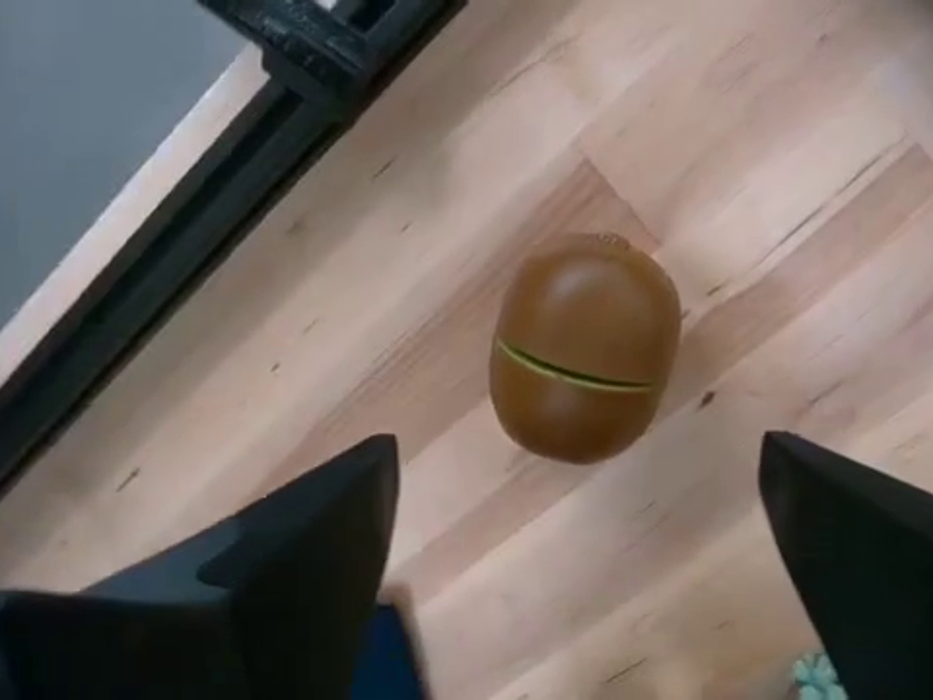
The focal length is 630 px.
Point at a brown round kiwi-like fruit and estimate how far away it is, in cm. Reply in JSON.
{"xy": [586, 339], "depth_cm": 16.4}
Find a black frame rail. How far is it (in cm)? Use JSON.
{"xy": [341, 49], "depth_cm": 18.0}
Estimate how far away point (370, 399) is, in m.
0.225
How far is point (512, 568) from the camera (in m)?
0.226
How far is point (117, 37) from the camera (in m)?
0.216
